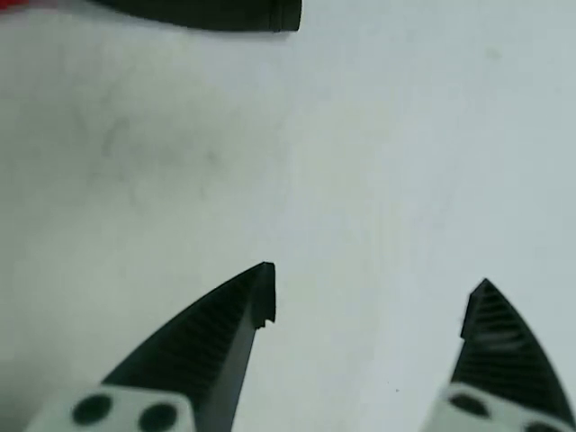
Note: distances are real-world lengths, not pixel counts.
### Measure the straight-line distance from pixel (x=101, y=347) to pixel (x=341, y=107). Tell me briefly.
Roughly 19.7 cm.

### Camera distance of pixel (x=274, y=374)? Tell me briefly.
Looks like 23.6 cm.

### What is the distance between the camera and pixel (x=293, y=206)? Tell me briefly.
Pixel (x=293, y=206) sits about 24.6 cm away.

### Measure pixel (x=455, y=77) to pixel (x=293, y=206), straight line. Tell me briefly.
Roughly 14.1 cm in a straight line.

